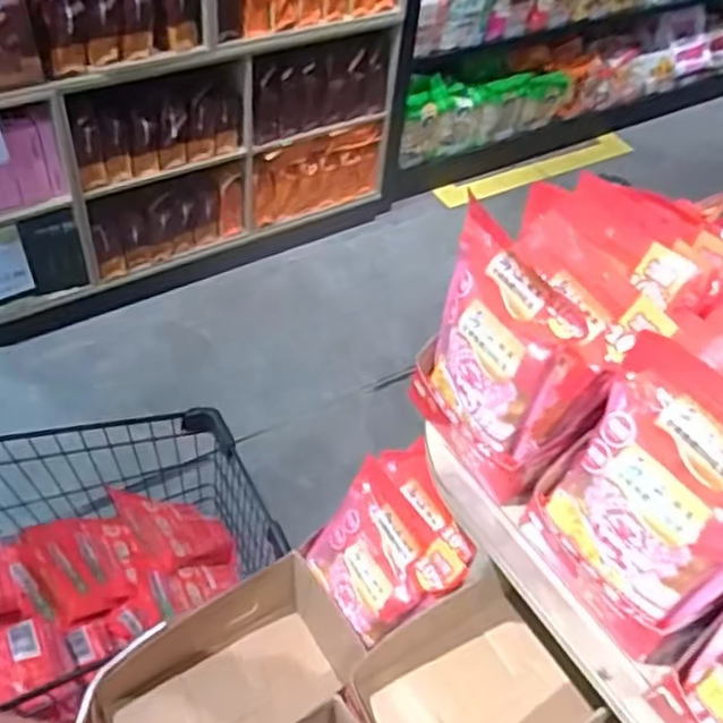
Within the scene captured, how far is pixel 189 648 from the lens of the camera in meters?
0.853

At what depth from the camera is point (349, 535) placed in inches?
33.46

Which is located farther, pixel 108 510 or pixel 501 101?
pixel 501 101

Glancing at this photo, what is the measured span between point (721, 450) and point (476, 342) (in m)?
0.212

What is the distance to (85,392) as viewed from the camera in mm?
1958

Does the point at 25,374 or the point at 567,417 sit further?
the point at 25,374

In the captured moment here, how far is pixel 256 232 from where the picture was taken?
233.1 cm

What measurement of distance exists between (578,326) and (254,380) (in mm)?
1555

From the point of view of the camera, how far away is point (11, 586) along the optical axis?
1.065 meters

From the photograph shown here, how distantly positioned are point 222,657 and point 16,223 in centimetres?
136.4

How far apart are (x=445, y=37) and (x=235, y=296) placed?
107.8 cm

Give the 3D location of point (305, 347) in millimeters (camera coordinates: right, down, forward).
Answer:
(-157, -40, 2113)

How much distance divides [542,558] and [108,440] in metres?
0.699

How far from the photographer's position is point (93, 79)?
67.69 inches

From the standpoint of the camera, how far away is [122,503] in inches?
46.39

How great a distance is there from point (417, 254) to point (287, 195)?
1.427 feet

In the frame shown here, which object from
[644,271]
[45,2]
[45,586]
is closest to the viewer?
[644,271]

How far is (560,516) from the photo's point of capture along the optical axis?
61.7 centimetres

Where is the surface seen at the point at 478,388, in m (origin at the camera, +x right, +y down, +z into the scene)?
(0.102, 0.023, 0.656)

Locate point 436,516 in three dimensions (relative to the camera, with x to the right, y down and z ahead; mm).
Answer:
(81, 167, 815)

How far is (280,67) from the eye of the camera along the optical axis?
200.4 centimetres

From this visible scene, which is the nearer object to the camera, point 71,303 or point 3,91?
point 3,91

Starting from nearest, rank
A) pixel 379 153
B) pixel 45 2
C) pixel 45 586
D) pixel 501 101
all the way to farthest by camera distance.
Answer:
pixel 45 586 → pixel 45 2 → pixel 379 153 → pixel 501 101
